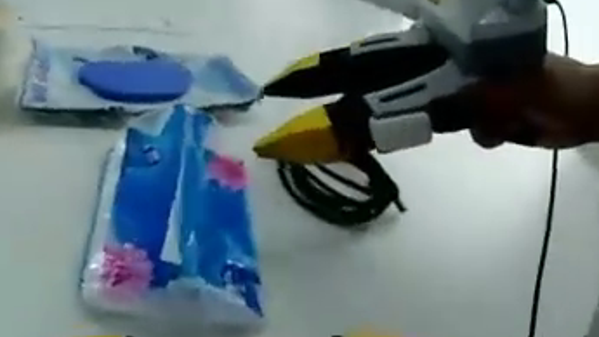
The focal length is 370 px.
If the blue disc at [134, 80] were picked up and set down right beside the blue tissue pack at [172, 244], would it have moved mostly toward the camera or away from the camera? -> toward the camera
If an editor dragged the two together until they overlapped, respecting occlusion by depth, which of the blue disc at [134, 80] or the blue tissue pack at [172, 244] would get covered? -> the blue disc
